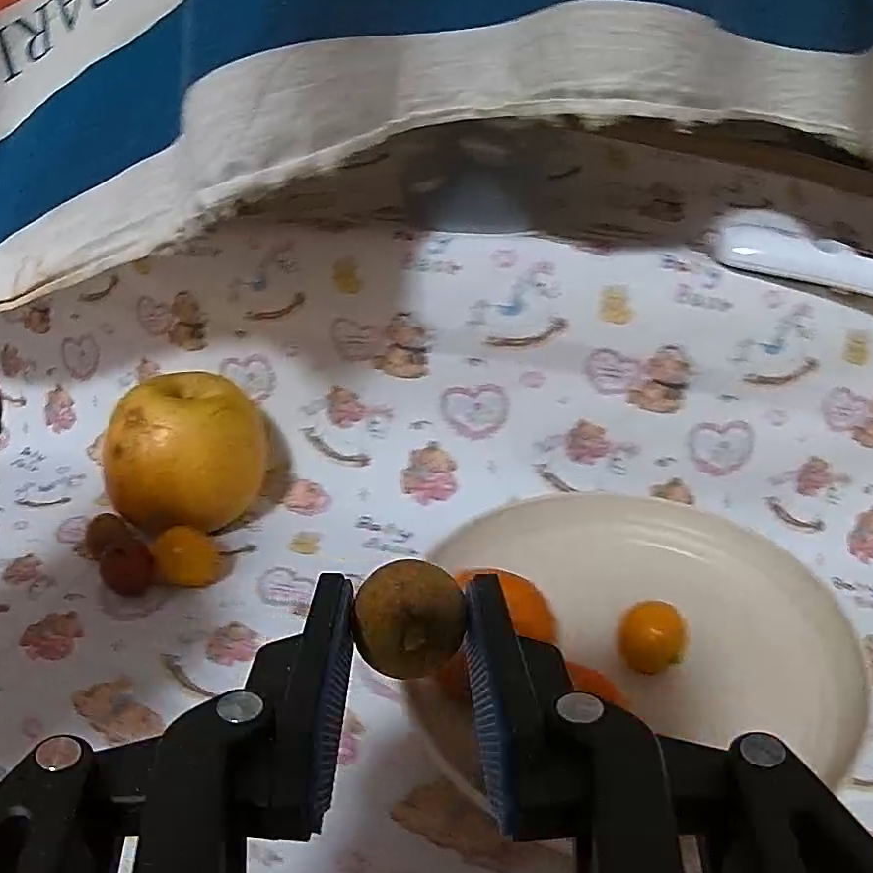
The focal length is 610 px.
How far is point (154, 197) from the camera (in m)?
0.243
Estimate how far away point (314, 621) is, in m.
0.102
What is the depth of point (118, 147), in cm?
24.1
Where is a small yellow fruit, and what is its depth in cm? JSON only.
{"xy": [186, 554], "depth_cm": 25.7}
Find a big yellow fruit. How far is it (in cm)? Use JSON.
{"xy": [186, 439], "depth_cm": 26.9}
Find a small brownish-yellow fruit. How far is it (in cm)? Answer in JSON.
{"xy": [410, 604], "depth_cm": 11.2}
